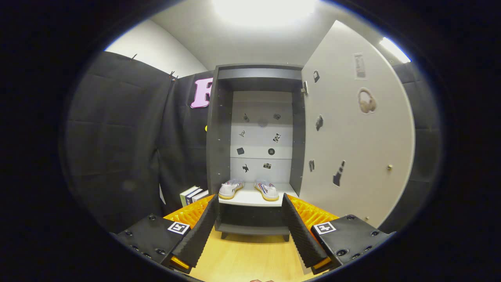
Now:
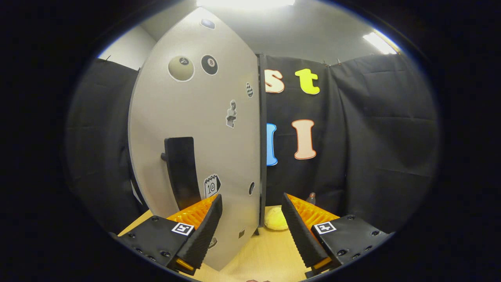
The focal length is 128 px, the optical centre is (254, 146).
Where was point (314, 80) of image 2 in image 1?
hidden
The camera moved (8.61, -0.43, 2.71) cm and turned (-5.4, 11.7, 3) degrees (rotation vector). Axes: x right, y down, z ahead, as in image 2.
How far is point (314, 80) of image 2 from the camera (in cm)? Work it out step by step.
Match in image 1: hidden, so can't triangulate
Estimated depth ~ 84.2 cm
